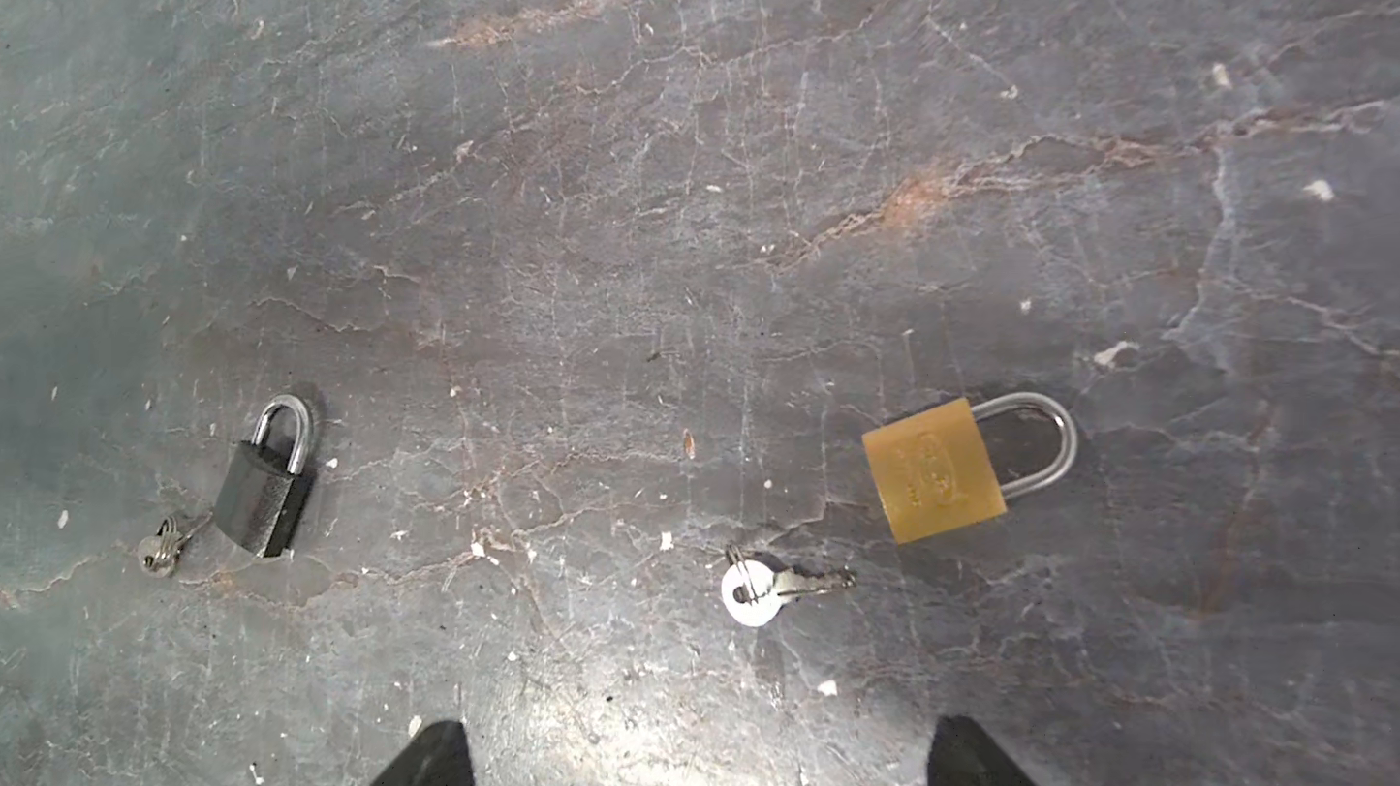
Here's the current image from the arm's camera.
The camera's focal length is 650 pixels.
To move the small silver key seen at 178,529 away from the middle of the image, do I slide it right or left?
left

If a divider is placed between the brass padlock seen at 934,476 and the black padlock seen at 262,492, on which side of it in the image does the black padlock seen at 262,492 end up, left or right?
left

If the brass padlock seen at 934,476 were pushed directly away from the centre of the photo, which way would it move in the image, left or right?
right

